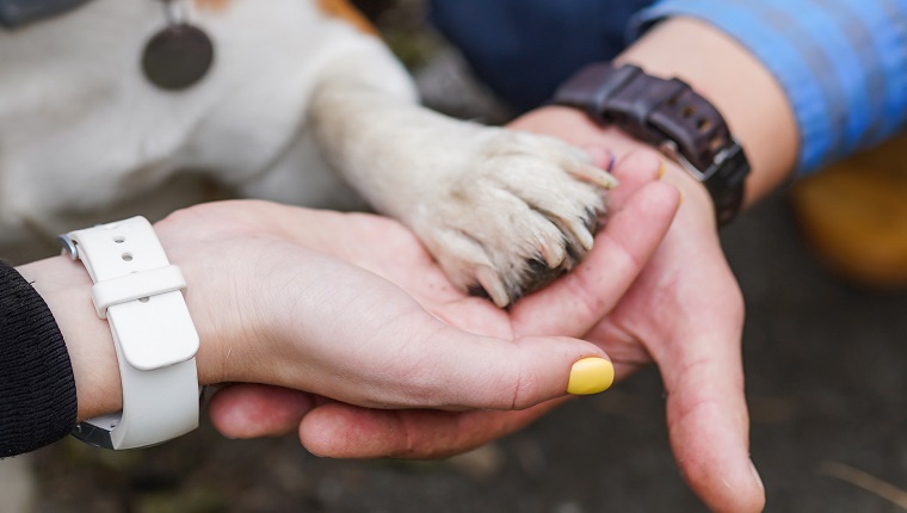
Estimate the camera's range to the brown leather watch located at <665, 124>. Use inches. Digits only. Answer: 19.3
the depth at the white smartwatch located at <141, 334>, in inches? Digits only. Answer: 15.6
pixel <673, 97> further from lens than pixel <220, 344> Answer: yes
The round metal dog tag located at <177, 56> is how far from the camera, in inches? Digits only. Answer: 19.5
